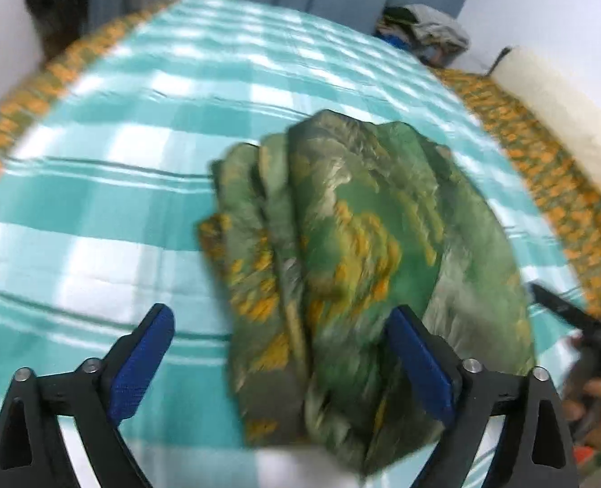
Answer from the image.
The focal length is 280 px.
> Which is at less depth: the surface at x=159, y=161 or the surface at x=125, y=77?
the surface at x=159, y=161
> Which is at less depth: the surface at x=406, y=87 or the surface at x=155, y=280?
the surface at x=155, y=280
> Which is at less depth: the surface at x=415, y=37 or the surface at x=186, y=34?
the surface at x=186, y=34
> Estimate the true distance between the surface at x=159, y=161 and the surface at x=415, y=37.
2257 millimetres
